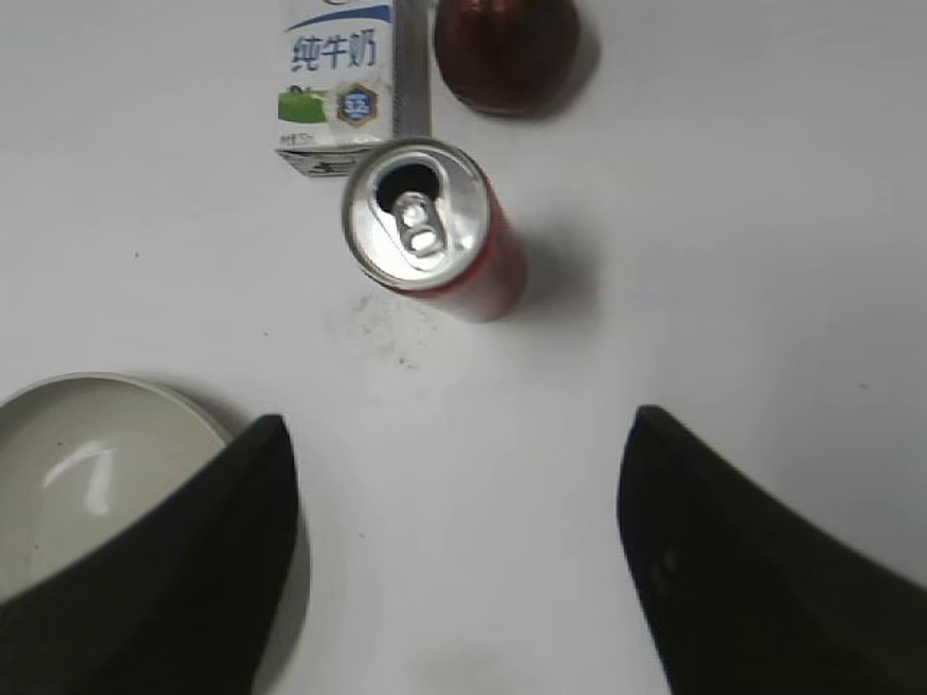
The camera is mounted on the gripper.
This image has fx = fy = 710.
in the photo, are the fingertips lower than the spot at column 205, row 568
no
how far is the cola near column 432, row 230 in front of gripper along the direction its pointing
13 cm
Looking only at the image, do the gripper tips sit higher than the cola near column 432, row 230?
no
